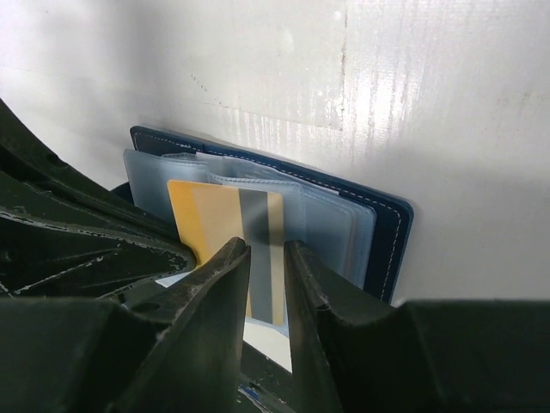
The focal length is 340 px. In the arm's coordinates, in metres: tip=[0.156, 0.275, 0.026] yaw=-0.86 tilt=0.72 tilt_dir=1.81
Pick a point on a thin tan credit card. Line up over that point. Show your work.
Thin tan credit card: pixel (212, 214)
Where the gripper would land: (276, 244)
Gap right in the picture ≈ -0.028 m
Gap up in the picture ≈ 0.011 m
Picture right, in the arm's axes = (cos(yaw), sin(yaw)) = (cos(-0.86), sin(-0.86)) = (0.652, -0.758)
Picture up, in the arm's axes = (-sin(yaw), cos(yaw)) = (0.758, 0.652)
Move = gap right × picture right + gap up × picture up = -0.028 × (0.652, -0.758) + 0.011 × (0.758, 0.652) = (-0.010, 0.028) m
Goal = tip + move = (0.156, 0.275) + (-0.010, 0.028) = (0.146, 0.303) m
Distance to move = √((-0.010)² + 0.028²) = 0.030 m
Lined up before the move (within 0.02 m)? 0.030 ≥ 0.02, so no
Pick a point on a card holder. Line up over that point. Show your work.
Card holder: pixel (394, 211)
Where the gripper would land: (276, 244)
Gap right in the picture ≈ 0.045 m
Gap up in the picture ≈ 0.031 m
Picture right, in the arm's axes = (cos(yaw), sin(yaw)) = (cos(-0.86), sin(-0.86)) = (0.652, -0.758)
Picture up, in the arm's axes = (-sin(yaw), cos(yaw)) = (0.758, 0.652)
Move = gap right × picture right + gap up × picture up = 0.045 × (0.652, -0.758) + 0.031 × (0.758, 0.652) = (0.053, -0.014) m
Goal = tip + move = (0.156, 0.275) + (0.053, -0.014) = (0.209, 0.261) m
Distance to move = √(0.053² + (-0.014)²) = 0.055 m
Lined up before the move (within 0.02 m)? 0.055 ≥ 0.02, so no
